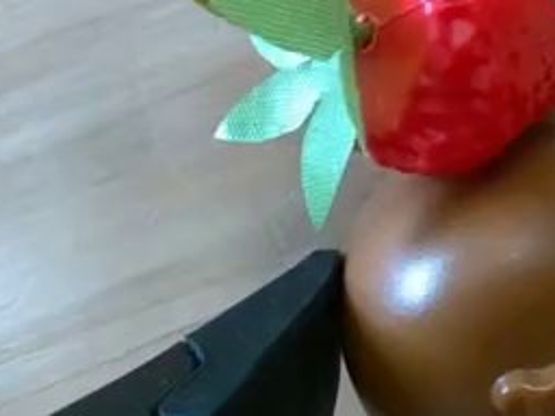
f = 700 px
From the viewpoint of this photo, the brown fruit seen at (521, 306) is 0.076 m away.
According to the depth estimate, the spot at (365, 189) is 0.103 m from the camera.
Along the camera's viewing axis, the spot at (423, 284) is 0.081 m out.
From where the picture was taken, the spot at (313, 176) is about 0.086 m away.
